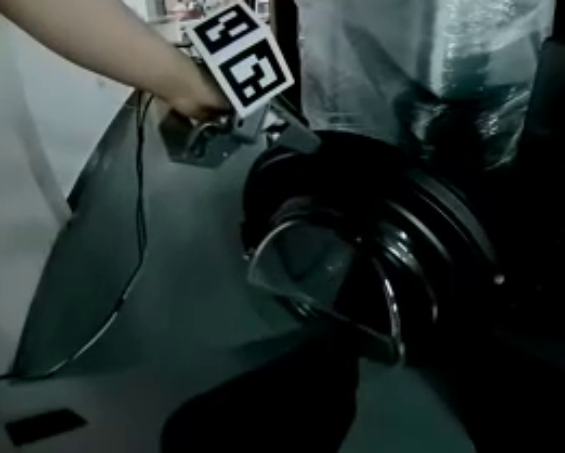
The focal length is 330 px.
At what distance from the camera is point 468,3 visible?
0.455 m

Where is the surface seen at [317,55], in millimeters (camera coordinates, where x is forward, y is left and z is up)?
(836, -72, 468)

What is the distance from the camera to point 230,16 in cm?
28.4

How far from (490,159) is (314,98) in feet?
1.771

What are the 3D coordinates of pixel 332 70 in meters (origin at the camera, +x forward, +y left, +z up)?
(0.776, -0.108, 0.394)

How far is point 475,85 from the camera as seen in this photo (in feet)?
1.816

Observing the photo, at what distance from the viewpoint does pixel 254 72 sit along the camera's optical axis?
0.293m

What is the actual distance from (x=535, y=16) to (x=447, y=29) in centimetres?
25.3

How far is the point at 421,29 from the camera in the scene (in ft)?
1.698

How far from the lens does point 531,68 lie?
0.559m

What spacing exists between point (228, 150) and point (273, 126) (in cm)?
6.4

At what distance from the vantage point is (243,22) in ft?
0.918

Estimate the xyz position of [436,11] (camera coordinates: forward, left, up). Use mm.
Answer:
(483, -265, 405)

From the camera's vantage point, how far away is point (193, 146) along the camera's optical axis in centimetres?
36.1

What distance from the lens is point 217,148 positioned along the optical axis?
0.365m
